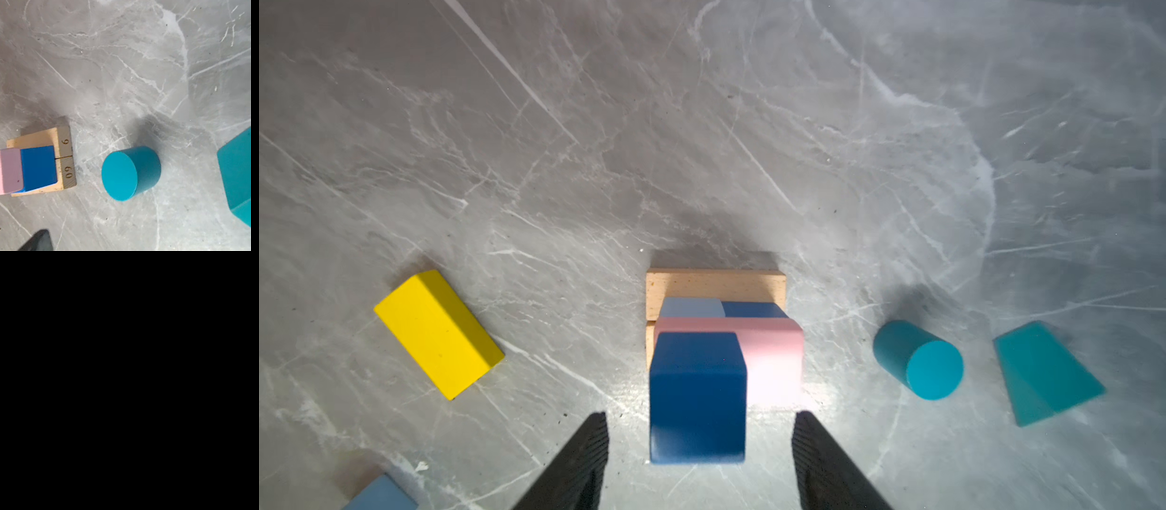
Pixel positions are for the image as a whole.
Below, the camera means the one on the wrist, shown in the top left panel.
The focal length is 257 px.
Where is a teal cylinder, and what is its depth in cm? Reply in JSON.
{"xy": [130, 171], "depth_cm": 16.2}
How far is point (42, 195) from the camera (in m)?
0.25
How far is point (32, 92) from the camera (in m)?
0.26
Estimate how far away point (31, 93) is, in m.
0.26
